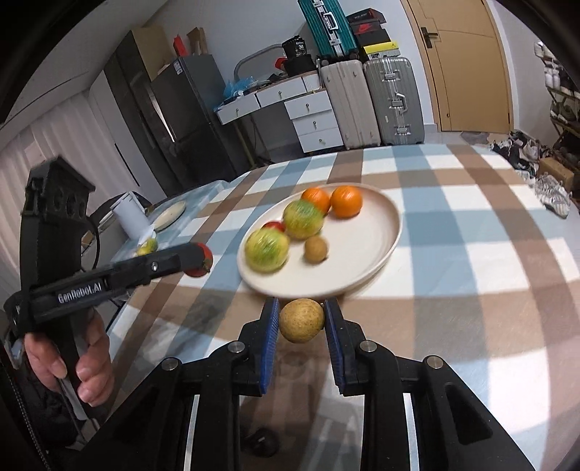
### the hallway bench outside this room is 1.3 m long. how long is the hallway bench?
1.3 m

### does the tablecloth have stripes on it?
yes, the tablecloth is striped.

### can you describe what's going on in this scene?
a table with a striped cloth has a round white plate of fruit on it, with black gripper parts in the foreground and a hand holding a black device on the left. behind the table there are suitcases, white drawers and a tan door.

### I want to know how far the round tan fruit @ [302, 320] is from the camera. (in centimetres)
About 10.9 centimeters

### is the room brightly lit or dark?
brightly lit

